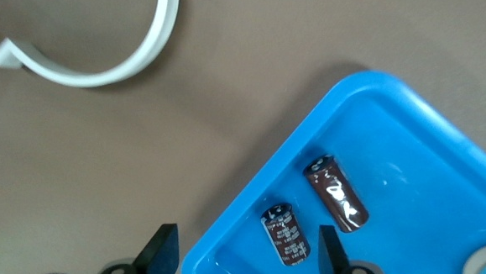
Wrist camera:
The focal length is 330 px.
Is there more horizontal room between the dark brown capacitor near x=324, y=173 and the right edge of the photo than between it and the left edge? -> no
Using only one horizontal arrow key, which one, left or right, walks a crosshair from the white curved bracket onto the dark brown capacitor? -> right
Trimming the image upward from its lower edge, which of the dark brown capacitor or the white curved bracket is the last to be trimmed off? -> the white curved bracket
